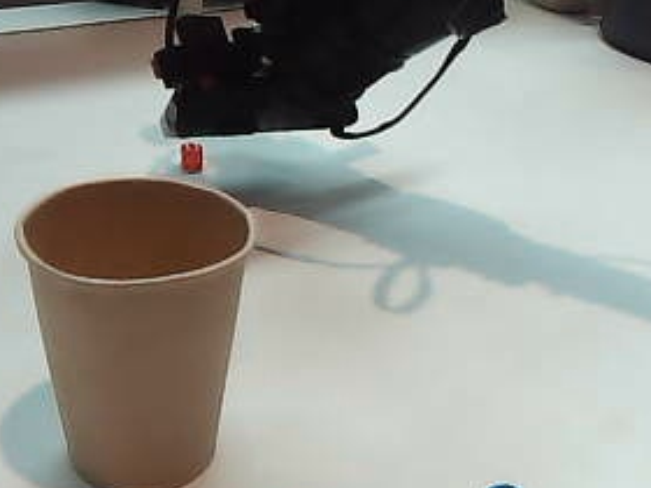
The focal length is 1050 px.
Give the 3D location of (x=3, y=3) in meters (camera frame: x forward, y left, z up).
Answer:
(0.762, 0.220, 0.164)

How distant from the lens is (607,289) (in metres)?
0.53

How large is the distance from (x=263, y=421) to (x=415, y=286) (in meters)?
0.13

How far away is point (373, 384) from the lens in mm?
443

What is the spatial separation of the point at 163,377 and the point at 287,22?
23.8 cm

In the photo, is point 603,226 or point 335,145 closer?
point 603,226

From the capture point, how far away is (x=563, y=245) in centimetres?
57.3

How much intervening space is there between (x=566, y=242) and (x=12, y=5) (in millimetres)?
429

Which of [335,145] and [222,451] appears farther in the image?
[335,145]

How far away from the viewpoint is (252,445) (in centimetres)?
40.2

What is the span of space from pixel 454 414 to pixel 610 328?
0.11m

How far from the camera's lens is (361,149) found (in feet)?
2.18

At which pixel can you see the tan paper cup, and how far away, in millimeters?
(136,335), 330 millimeters

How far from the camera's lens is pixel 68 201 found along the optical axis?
36.8 centimetres

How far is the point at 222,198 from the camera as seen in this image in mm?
376

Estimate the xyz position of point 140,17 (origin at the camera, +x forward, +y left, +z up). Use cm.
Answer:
(84.9, 14.2, 17.4)

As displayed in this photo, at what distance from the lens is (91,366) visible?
0.34 m

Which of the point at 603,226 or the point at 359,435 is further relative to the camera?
the point at 603,226

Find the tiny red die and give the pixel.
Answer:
(191,159)
